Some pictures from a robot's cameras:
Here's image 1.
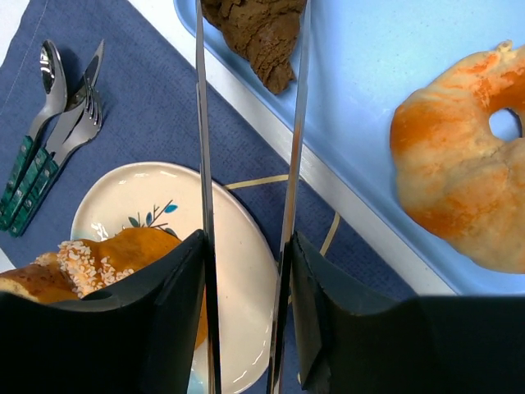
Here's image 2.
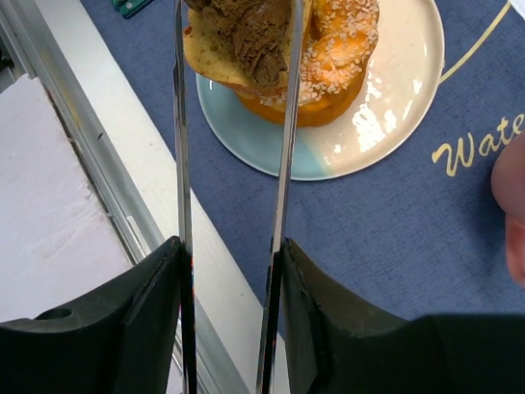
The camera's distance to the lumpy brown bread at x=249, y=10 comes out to 20 centimeters.
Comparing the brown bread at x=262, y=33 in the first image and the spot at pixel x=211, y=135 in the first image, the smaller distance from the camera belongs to the brown bread at x=262, y=33 in the first image.
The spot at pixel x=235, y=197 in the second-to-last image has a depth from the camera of 23 centimeters.
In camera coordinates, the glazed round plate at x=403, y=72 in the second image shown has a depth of 31 centimeters.
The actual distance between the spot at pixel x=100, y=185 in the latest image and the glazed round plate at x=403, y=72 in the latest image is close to 30 centimeters.
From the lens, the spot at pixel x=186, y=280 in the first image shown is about 11 centimeters away.
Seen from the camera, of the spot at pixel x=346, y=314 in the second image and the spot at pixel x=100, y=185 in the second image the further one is the spot at pixel x=100, y=185 in the second image.
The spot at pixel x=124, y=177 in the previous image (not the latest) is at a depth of 26 centimeters.
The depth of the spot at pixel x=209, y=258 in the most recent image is 35 centimeters.
